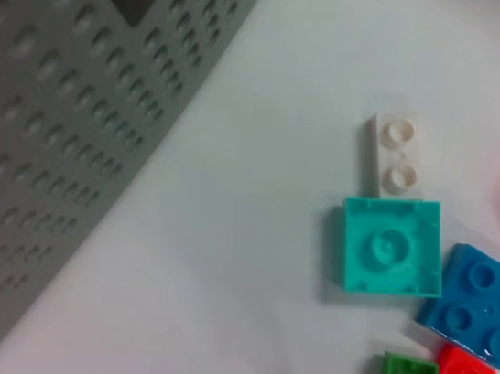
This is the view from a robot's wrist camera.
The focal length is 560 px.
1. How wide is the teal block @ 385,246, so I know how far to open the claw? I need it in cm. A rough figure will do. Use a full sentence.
The breadth of the teal block @ 385,246 is about 3 cm.
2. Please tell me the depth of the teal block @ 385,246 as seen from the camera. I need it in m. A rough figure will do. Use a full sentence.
The estimated depth of the teal block @ 385,246 from the camera is 0.19 m.
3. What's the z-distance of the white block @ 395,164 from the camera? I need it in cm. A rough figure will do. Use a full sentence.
Relative to the camera, the white block @ 395,164 sits at a depth of 20 cm.
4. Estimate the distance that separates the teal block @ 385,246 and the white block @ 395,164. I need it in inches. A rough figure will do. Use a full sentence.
The segment joining the teal block @ 385,246 and the white block @ 395,164 has a length of 1 in.
